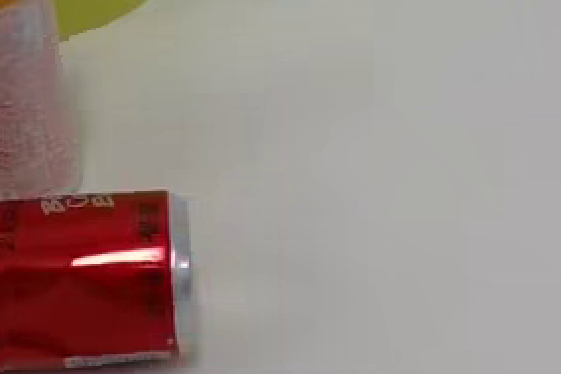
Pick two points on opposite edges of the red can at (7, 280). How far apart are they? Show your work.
Real span: about 5.0 cm
Opposite edges: (2, 204), (14, 368)
Span in the image = sqrt((14 - 2)^2 + (368 - 204)^2) = 164 px
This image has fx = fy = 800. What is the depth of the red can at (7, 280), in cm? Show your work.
Distance from the camera = focal length * real span / span in the image = 800 * 5.0 / 164 = 24.4 cm
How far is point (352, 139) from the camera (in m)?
0.355
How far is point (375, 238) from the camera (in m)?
0.306
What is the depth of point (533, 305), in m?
0.279
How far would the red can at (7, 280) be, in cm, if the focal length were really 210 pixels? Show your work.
Distance from the camera = focal length * real span / span in the image = 210 * 5.0 / 164 = 6.4 cm
